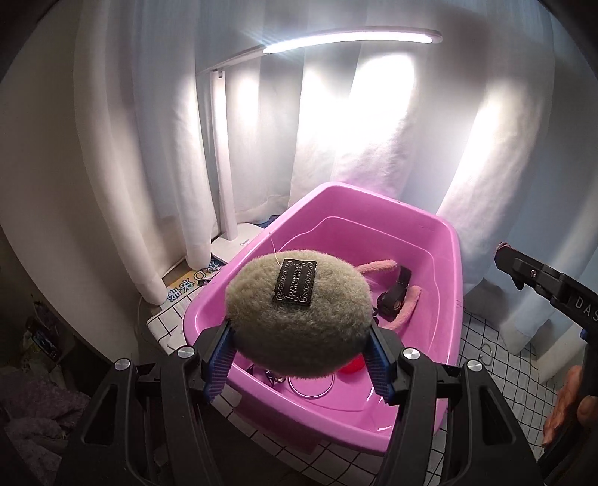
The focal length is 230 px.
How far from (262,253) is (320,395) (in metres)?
0.229

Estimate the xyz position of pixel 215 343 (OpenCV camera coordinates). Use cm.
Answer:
(-3.3, 3.7, 8.2)

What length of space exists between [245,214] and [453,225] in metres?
0.448

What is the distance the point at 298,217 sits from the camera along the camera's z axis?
0.337 meters

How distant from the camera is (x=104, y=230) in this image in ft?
0.974

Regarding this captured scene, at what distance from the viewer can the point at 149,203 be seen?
369 millimetres

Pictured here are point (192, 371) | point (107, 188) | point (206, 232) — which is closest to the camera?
point (192, 371)

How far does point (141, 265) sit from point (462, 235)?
54.3 centimetres

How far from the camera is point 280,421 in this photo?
15.8 centimetres

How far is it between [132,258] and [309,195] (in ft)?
1.051

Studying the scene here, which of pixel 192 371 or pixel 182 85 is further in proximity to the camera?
pixel 182 85

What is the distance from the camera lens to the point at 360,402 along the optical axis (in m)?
0.286

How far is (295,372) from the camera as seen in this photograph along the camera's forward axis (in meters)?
0.087

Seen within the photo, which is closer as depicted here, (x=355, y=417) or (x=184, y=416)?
(x=184, y=416)

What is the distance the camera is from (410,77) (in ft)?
0.747

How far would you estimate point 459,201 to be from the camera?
28.7 centimetres

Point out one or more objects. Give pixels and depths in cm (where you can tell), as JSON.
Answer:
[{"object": "pink fuzzy headband", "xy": [378, 267], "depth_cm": 41.0}, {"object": "fuzzy grey-green pompom", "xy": [299, 318], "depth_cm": 8.8}, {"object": "pink tub", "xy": [444, 239], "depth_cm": 31.5}, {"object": "lit desk lamp", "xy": [351, 39]}]

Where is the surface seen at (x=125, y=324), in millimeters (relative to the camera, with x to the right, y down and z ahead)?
(-414, 178, 411)
